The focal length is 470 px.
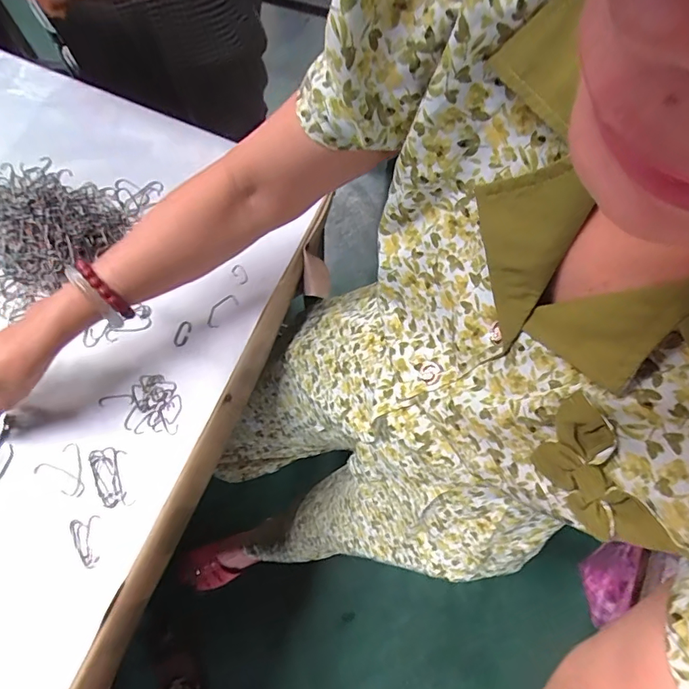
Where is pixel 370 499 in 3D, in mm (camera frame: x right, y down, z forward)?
(30, 181, 555)

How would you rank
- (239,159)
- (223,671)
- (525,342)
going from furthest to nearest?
1. (223,671)
2. (239,159)
3. (525,342)

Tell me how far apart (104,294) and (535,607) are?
120.7cm

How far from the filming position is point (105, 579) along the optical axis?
0.437 meters

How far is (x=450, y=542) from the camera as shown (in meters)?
0.482

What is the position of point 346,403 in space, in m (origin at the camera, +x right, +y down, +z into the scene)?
(0.002, 0.061, 0.492)

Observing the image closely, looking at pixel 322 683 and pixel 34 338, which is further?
pixel 322 683

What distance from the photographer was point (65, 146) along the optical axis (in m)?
0.558

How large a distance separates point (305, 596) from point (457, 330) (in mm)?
978

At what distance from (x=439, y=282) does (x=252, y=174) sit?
0.175 m

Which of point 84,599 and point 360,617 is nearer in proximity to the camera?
point 84,599

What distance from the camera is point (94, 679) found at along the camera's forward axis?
424 millimetres

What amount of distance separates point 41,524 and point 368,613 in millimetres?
880

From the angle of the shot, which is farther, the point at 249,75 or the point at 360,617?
the point at 360,617

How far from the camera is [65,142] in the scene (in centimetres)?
55.8

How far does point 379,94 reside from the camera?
0.920 ft

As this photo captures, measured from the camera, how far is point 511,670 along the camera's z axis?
3.611 feet

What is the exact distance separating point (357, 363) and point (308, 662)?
2.998 feet

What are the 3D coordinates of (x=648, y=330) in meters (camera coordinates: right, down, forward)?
(0.138, -0.006, 0.214)

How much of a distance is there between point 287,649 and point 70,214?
1001mm

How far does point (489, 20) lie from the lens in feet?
0.725

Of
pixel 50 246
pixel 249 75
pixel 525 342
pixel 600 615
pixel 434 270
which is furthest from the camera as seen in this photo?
pixel 600 615

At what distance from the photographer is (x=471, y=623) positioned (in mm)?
1132
